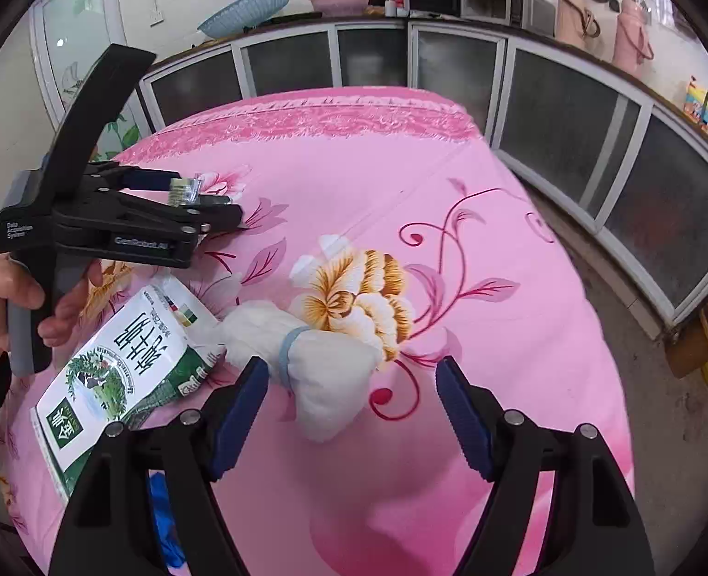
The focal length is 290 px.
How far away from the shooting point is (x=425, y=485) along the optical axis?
10.5 centimetres

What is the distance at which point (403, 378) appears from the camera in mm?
140

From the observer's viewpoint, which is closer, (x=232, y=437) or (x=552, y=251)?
(x=232, y=437)

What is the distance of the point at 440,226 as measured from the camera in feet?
0.67

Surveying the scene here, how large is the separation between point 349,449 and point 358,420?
0.61 inches

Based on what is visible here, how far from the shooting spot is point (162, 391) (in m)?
0.12

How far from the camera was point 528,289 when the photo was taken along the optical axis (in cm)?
16.5

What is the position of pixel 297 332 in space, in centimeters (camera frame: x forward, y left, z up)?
(12.4, 2.5, -2.0)

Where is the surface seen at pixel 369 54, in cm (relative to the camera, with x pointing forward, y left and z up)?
(114.8, -8.7, 125.7)

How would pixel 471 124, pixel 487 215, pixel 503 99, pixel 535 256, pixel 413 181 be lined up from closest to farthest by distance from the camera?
1. pixel 535 256
2. pixel 487 215
3. pixel 413 181
4. pixel 471 124
5. pixel 503 99

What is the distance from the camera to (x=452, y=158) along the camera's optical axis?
267 mm

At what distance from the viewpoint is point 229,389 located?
8.8cm

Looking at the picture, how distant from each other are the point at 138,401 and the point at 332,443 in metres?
0.11

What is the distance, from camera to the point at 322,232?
0.20 m

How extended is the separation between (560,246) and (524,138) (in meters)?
1.03

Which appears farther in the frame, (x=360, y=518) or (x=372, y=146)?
(x=372, y=146)

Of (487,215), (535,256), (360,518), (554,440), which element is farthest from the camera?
(487,215)

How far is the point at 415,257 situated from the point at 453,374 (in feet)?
0.33

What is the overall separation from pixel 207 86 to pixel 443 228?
136.0 centimetres

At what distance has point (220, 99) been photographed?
1.01 meters

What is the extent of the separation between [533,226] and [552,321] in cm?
9.4

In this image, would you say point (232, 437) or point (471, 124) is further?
point (471, 124)

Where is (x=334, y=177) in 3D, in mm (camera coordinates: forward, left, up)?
(249, 18, 102)
